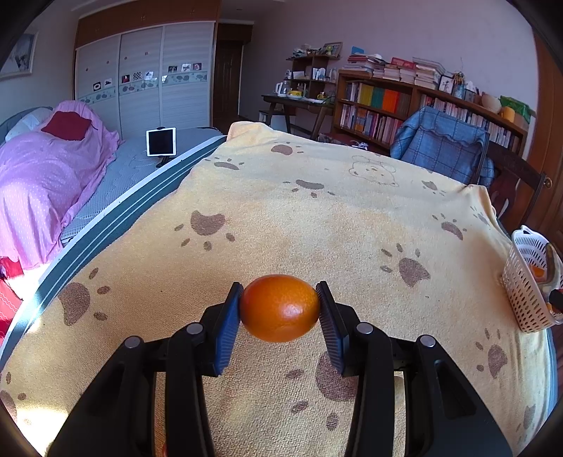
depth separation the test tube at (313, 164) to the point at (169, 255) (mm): test tube not found
the point at (155, 336) depth (from camera) (mm): 130
depth at the round orange tangerine (mm): 94
the point at (135, 141) camera range (mm): 1714
